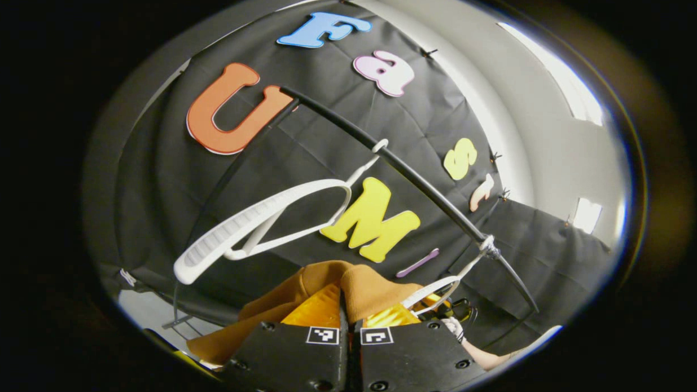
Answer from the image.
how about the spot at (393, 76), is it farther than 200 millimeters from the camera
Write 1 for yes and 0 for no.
1
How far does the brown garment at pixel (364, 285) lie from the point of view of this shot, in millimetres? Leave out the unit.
112
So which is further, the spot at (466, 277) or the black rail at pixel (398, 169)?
spot at (466, 277)
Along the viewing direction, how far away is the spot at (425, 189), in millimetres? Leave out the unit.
220
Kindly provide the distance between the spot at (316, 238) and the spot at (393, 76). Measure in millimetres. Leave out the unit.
696
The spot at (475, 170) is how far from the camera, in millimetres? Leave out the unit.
753
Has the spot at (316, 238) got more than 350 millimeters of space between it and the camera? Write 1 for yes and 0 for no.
1
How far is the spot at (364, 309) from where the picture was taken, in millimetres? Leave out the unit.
87
